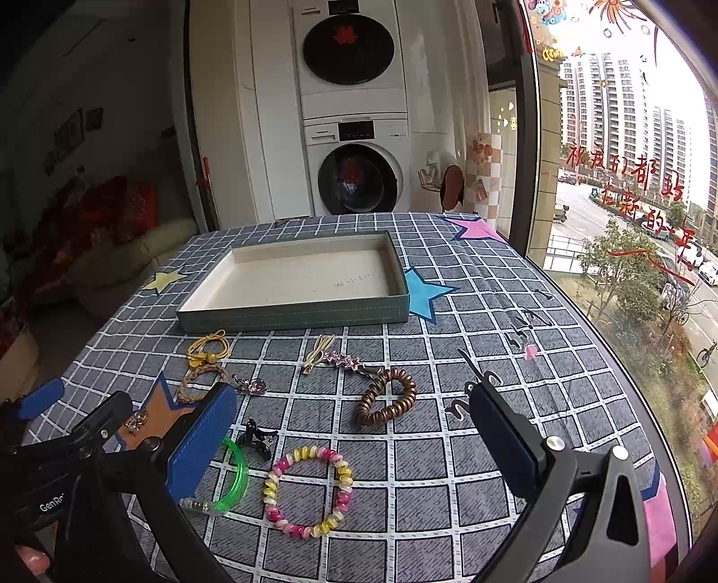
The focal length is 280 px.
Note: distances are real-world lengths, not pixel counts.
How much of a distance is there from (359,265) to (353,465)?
30.8cm

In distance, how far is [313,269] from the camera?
1.401ft

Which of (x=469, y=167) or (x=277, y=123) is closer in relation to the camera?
(x=469, y=167)

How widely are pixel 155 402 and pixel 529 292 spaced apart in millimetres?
487

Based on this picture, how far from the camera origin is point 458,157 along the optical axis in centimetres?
134.1

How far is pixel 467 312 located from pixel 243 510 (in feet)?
1.00

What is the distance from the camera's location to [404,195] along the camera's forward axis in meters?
1.51

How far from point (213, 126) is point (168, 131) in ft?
3.83

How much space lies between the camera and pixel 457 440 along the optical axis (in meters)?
0.18

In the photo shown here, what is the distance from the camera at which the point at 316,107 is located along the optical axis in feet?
4.07

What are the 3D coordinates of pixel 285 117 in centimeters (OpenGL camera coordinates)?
(-37.6, 108.0, -128.1)

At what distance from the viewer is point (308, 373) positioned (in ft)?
0.83

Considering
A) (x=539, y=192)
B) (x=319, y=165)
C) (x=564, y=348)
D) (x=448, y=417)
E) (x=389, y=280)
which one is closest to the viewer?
(x=448, y=417)

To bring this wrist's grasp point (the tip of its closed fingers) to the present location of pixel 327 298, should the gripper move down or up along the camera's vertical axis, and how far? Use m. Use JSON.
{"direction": "up", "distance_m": 0.047}

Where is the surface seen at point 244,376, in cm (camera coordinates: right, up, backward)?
(-10.7, -7.0, -25.8)

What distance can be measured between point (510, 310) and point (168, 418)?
0.40 m

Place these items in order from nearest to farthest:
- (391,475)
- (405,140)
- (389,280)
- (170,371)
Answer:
(391,475) < (170,371) < (389,280) < (405,140)

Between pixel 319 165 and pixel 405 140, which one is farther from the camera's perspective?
pixel 319 165

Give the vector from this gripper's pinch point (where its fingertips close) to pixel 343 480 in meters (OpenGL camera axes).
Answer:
(-0.007, -0.082, -0.031)

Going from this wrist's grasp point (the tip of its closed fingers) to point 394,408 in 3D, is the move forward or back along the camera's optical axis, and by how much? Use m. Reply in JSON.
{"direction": "forward", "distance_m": 0.066}

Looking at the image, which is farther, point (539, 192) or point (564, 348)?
point (539, 192)

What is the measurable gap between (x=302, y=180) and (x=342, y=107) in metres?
0.51

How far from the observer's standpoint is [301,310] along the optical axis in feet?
0.97

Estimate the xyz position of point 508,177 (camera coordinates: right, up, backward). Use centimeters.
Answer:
(77.2, 63.3, -108.8)

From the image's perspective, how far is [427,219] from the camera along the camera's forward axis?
0.60m

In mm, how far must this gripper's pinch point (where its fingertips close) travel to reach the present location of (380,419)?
83

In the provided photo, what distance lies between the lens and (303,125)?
1309mm
